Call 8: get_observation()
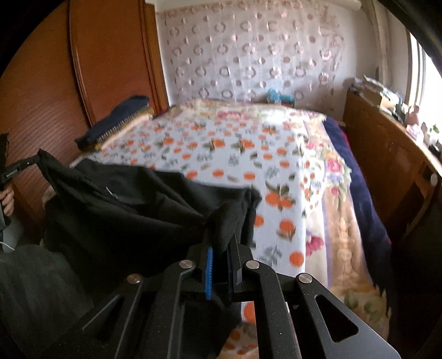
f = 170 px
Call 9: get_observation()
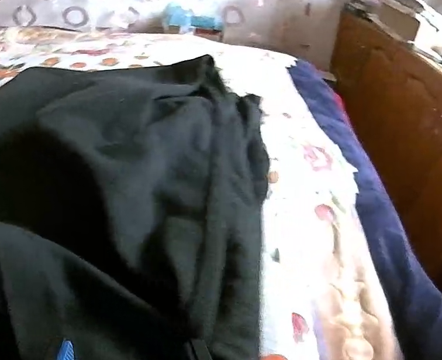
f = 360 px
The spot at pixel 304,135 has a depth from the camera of 0.90m.
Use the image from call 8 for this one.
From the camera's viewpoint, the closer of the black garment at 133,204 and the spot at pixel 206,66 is the black garment at 133,204.
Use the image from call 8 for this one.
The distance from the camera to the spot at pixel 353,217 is 0.47m.
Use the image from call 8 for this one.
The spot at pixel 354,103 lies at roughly 1.36m from the camera.
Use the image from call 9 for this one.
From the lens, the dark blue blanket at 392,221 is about 0.69m away.
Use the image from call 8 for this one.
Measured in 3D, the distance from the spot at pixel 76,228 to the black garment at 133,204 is 0.09m.
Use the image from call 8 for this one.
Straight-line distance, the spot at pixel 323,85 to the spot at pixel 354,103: 0.44m.
